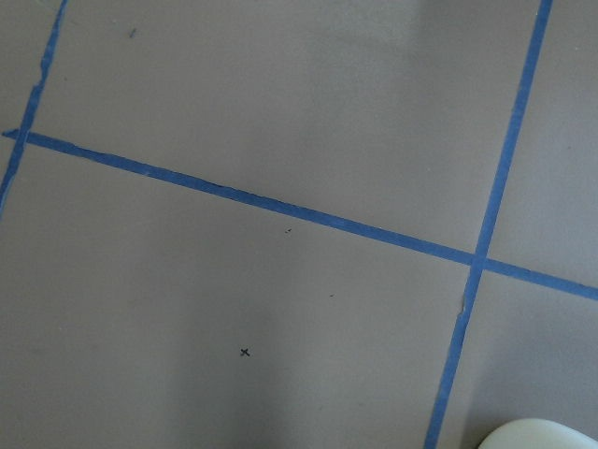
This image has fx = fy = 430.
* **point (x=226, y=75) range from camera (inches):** 14.7
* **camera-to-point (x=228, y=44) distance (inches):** 14.7
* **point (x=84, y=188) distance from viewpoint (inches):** 14.5
